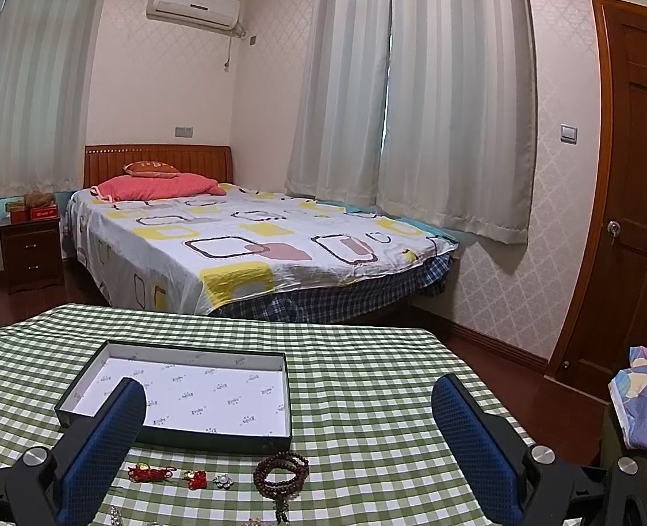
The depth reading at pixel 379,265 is 1.4 m.
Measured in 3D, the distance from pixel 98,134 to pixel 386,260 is 2.3 m.
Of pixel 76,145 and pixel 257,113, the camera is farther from pixel 257,113.
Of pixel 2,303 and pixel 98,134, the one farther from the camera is pixel 98,134.
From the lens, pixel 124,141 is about 2.4 m away.
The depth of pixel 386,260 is 1.4 m.
